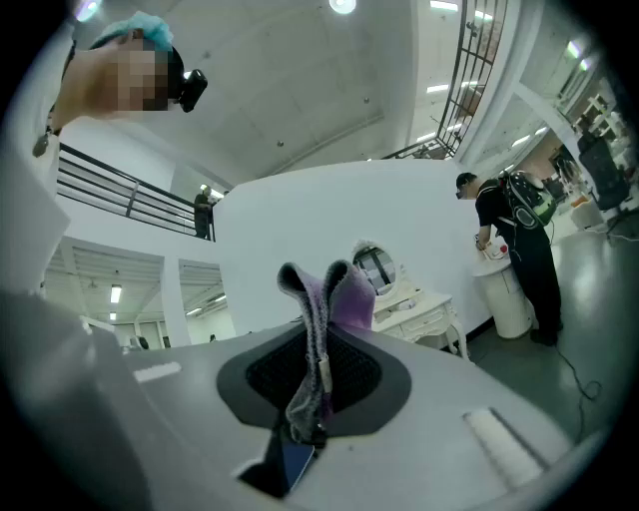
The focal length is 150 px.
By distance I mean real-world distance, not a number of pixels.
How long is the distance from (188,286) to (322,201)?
347.1 cm

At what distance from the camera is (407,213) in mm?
1622

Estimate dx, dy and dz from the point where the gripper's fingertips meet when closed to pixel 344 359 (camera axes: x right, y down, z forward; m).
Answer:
(0.022, 0.010, -0.031)

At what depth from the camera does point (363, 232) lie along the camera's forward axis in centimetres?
174.9

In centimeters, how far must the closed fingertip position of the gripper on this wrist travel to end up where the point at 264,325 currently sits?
229.2

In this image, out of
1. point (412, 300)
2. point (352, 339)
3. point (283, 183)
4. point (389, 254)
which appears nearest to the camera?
point (352, 339)

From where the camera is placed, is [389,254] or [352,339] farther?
[389,254]

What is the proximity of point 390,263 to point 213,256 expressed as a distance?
2.926m

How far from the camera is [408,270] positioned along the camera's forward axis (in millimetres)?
1510

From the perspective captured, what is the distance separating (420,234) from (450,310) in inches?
35.18

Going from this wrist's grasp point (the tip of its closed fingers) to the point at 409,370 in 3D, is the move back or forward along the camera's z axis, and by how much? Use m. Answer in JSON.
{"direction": "back", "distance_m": 0.058}

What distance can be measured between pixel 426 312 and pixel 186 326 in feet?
8.899

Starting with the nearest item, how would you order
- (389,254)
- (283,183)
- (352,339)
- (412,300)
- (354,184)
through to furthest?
(352,339) → (412,300) → (389,254) → (354,184) → (283,183)

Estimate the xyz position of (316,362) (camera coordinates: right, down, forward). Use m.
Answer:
(-0.002, 0.075, 0.087)

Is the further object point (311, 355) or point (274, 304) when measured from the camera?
point (274, 304)

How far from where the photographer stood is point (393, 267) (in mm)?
1608

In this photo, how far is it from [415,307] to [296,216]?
1831mm

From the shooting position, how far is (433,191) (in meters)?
1.560

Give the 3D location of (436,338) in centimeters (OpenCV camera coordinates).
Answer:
(123.7, 92.7, 121.2)

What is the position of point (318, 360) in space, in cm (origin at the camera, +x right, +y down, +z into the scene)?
(0.0, 7.3, 8.8)

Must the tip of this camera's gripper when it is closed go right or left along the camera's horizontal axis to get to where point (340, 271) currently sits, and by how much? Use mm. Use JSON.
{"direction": "right", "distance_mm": 24}

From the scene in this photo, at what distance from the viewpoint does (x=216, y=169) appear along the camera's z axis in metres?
3.622

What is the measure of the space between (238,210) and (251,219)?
0.451m

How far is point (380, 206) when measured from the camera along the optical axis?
1743 millimetres

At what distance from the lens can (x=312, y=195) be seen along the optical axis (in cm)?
209.0

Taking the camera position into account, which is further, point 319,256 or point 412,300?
point 319,256

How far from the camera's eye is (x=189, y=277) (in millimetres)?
2479
